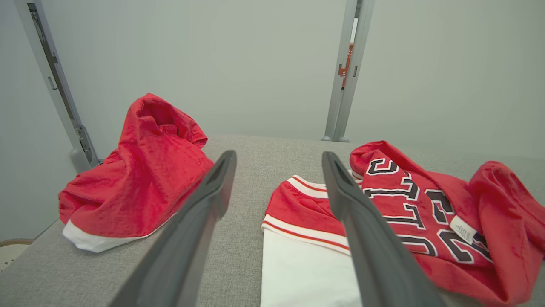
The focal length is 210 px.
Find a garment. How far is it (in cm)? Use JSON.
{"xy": [120, 199], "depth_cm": 21.7}
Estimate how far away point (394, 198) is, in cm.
22.8
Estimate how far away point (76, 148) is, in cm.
62.0
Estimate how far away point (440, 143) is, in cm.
78.8
